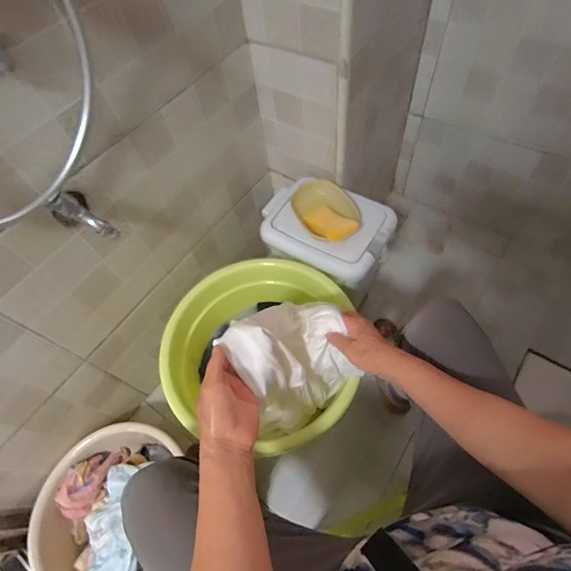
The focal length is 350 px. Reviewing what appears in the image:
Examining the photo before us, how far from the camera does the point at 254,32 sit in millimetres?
622

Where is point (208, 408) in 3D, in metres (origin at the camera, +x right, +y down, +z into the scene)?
(-0.082, 0.132, 0.381)

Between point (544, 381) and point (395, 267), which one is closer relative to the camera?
point (544, 381)

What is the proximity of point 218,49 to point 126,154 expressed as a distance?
0.243 metres

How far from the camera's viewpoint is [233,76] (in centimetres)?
65.4

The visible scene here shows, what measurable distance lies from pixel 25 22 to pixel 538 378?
1141mm

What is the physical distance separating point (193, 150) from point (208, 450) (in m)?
0.522

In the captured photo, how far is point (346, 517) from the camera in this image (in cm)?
75.6

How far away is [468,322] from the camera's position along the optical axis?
1.592 ft

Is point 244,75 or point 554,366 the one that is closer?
point 244,75

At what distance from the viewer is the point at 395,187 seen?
1.151 metres

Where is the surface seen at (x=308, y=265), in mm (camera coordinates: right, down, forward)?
(46, -39, 707)

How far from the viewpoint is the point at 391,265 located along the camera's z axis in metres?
1.094

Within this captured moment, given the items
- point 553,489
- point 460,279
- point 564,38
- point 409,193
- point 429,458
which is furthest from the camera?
point 409,193

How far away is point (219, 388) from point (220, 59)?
55.0 cm

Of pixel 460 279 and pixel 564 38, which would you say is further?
pixel 460 279

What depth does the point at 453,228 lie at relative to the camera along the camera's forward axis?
1115 mm

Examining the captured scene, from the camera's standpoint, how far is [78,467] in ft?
2.481

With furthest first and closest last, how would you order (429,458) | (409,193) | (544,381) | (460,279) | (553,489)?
(409,193), (460,279), (544,381), (429,458), (553,489)

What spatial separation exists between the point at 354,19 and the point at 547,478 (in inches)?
24.64

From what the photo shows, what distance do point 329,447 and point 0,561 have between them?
71.8 cm

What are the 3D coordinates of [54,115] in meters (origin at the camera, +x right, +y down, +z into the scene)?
(-0.289, -0.212, 0.444)

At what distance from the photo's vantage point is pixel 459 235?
1.119 meters
